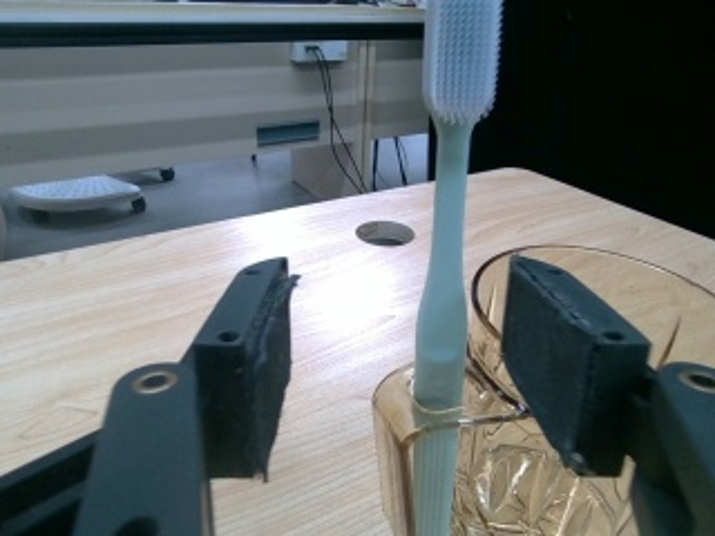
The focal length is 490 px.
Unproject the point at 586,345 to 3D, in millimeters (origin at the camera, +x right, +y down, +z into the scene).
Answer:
(34, 12, 73)

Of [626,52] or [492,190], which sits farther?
[626,52]

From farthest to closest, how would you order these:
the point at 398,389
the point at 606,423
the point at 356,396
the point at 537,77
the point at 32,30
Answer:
the point at 537,77, the point at 32,30, the point at 356,396, the point at 398,389, the point at 606,423

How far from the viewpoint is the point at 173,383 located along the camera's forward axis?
6.6 cm

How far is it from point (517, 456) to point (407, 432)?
0.04m

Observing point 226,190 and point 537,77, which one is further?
point 226,190

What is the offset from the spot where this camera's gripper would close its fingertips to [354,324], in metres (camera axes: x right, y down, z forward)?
(-0.010, 0.027, 0.183)

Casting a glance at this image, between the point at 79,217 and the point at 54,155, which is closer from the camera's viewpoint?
the point at 54,155

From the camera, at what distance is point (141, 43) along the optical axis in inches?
37.48

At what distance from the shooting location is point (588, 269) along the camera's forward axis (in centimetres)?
17.2

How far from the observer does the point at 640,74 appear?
45.70 inches

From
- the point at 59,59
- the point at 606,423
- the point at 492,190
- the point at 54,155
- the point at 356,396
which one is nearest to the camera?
the point at 606,423

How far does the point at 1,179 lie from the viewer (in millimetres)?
1204

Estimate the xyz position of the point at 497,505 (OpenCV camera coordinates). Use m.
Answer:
(0.043, 0.073, 0.149)

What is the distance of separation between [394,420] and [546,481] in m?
0.05

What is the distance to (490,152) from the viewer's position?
1583 millimetres

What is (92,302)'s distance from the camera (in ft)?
1.01

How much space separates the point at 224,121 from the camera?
1407 millimetres

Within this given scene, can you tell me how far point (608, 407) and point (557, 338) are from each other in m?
0.01

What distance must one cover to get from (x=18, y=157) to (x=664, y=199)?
1.60m

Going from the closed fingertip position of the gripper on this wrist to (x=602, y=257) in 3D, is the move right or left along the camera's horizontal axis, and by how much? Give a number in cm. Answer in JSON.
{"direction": "right", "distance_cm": 7.7}

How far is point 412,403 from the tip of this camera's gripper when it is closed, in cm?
3.1

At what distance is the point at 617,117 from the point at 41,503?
4.667 ft

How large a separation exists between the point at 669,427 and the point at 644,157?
1344mm

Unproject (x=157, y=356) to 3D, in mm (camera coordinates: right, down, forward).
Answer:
(-111, 49, 265)

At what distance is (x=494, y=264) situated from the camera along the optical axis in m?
0.16

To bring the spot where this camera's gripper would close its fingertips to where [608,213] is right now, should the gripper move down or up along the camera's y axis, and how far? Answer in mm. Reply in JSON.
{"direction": "up", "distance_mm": 59}
